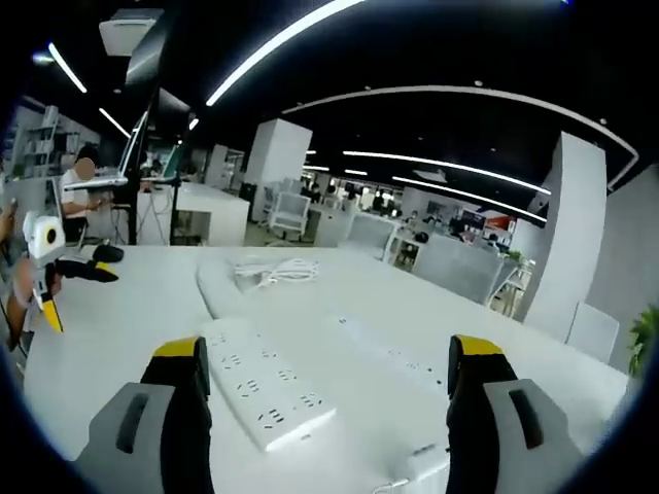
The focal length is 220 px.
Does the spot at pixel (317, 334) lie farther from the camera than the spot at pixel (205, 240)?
No.

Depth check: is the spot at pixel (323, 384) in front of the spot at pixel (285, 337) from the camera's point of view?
Yes.

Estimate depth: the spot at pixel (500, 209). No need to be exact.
It's about 349 cm away.

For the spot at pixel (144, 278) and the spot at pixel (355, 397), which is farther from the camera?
The spot at pixel (144, 278) is farther.

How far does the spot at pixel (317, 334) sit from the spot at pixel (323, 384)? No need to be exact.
Looks like 12 cm.

